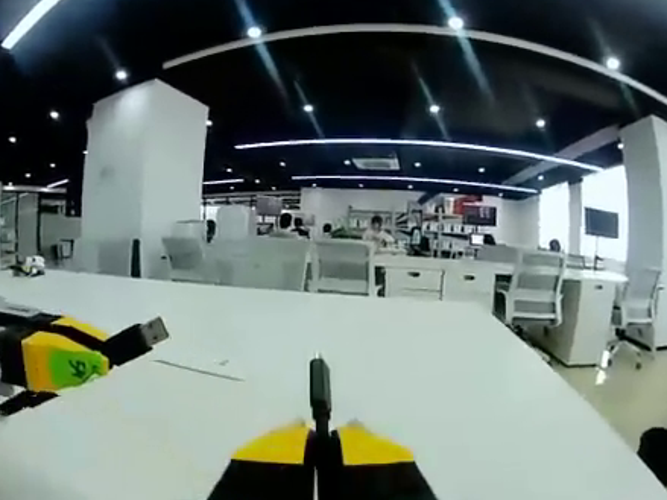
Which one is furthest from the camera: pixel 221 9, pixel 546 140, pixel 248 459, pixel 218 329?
pixel 546 140

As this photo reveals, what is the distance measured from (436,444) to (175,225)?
2816 millimetres

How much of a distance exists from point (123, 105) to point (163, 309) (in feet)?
10.159

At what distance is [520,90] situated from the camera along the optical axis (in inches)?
124.66

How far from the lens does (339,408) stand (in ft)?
1.043

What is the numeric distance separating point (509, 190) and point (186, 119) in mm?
5302

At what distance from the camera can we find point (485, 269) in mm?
2149

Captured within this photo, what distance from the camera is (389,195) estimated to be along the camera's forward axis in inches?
203.18

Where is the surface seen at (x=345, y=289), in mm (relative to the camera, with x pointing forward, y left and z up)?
(2289, -88, -284)

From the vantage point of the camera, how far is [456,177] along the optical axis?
17.360 ft

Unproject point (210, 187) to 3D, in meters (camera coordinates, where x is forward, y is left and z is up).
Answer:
(5.550, 2.259, 1.181)

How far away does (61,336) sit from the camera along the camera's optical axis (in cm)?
11.5

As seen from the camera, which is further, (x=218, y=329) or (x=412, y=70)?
(x=412, y=70)

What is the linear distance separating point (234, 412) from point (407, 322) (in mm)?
471

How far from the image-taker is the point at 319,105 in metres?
4.291

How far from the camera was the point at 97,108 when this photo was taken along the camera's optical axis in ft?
8.700

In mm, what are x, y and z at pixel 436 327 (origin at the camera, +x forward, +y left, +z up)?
(647, -223, -163)

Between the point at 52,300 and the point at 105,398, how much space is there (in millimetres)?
682

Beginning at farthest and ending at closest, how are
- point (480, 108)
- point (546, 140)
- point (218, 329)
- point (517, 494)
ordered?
point (546, 140), point (480, 108), point (218, 329), point (517, 494)

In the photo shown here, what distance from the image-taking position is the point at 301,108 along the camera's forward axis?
14.415ft

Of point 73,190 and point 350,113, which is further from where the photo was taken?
point 350,113

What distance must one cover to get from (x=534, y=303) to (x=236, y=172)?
503.1 centimetres

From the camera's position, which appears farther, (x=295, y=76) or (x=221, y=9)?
(x=295, y=76)
